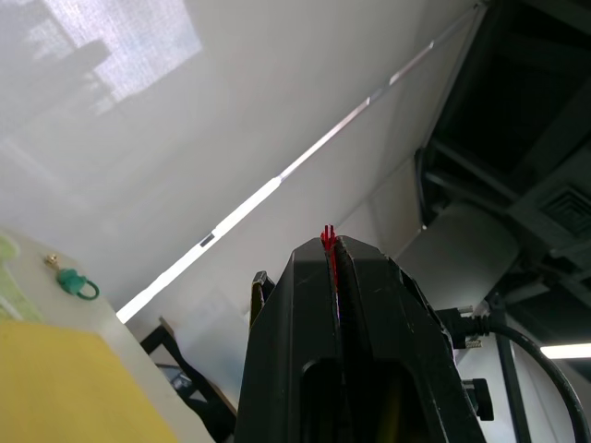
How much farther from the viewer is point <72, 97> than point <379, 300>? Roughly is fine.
Roughly 65 cm
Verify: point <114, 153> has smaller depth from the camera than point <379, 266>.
No
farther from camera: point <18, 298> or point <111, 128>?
Point <111, 128>
